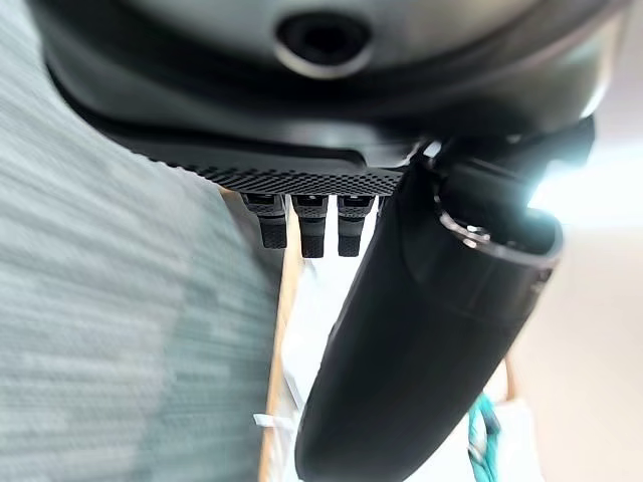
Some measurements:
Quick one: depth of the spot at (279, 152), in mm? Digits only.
61

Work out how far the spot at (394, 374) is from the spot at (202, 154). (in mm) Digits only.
60

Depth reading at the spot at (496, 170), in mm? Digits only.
56

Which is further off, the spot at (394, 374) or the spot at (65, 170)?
spot at (65, 170)

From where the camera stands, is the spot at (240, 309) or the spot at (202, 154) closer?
spot at (202, 154)

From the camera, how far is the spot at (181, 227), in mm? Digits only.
829

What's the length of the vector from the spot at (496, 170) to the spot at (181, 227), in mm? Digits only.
897

